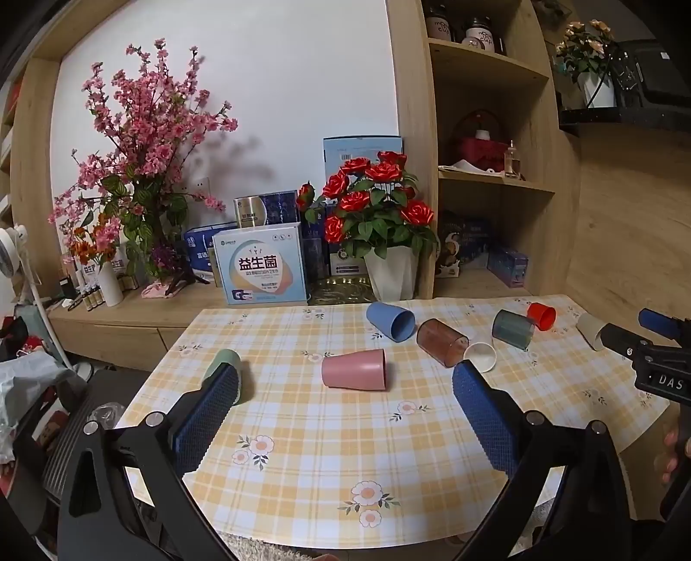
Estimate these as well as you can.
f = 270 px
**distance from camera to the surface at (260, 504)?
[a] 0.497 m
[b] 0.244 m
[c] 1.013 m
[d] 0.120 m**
[b] 0.244 m

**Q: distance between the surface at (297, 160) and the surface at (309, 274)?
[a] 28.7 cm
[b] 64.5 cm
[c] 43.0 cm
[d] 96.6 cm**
[c] 43.0 cm

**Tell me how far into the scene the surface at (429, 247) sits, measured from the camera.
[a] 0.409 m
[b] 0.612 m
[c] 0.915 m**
[b] 0.612 m

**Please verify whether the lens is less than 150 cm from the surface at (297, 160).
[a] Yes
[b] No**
[a] Yes

